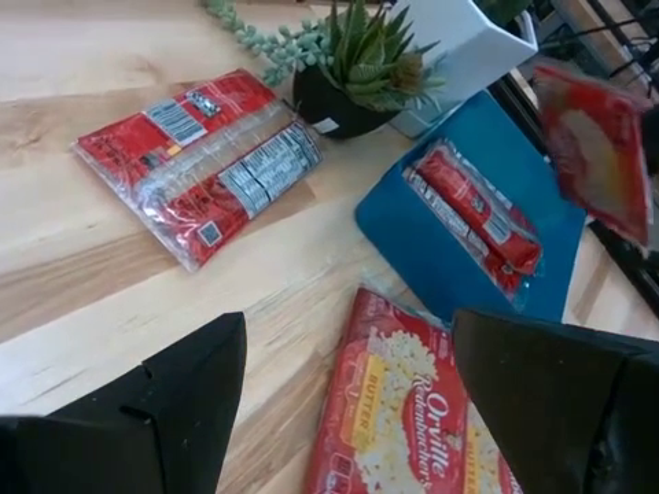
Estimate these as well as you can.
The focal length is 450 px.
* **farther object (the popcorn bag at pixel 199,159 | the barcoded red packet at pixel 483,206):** The barcoded red packet
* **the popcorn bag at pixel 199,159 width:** 101 mm
